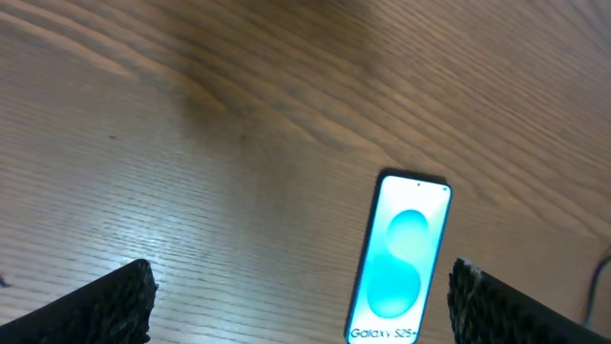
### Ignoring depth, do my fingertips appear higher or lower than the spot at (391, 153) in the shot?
The fingertips are lower in the shot.

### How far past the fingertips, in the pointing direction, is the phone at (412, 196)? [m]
I'd say 0.162 meters.

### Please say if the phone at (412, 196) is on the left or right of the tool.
It's right for the phone at (412, 196).

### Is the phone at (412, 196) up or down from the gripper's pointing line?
Move down.

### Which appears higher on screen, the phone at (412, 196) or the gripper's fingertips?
In the photo, the phone at (412, 196) appears higher than the gripper's fingertips.

